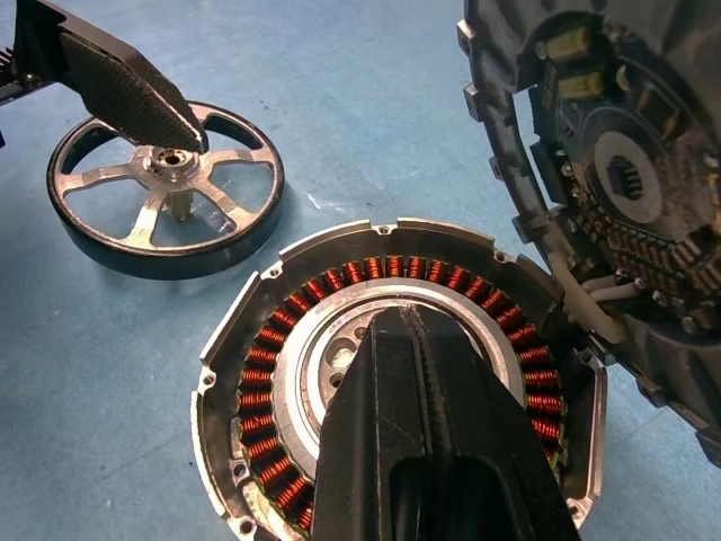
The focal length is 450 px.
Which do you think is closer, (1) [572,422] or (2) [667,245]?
(2) [667,245]

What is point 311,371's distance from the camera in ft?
0.366

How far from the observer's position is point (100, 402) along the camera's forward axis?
140mm

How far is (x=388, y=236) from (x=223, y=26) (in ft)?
0.831

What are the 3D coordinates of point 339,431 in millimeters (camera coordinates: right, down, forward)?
(-2, 23, 64)

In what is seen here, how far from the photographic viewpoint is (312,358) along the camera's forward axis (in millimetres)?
114

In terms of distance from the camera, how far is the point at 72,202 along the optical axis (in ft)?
0.654

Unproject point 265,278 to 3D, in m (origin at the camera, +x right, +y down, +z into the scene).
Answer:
(-0.026, 0.003, 0.126)

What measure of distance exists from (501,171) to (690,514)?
100 mm

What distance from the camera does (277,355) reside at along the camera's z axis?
11.8 cm

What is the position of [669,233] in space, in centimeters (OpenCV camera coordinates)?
(5.0, -0.6, 6.9)

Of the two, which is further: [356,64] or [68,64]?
[356,64]

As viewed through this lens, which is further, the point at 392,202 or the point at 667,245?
the point at 392,202

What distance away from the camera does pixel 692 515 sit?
11.3cm

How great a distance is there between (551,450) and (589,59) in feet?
0.266

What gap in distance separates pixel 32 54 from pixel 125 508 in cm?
14.0

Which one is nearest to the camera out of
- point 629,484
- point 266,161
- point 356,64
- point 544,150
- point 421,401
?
point 421,401

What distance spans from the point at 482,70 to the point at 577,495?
3.61 inches

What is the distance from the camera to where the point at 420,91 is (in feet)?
0.792

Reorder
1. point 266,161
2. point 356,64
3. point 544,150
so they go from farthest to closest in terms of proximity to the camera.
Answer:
1. point 356,64
2. point 266,161
3. point 544,150

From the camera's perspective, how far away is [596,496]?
88 mm

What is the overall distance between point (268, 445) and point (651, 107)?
98mm

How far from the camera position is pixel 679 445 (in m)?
0.123
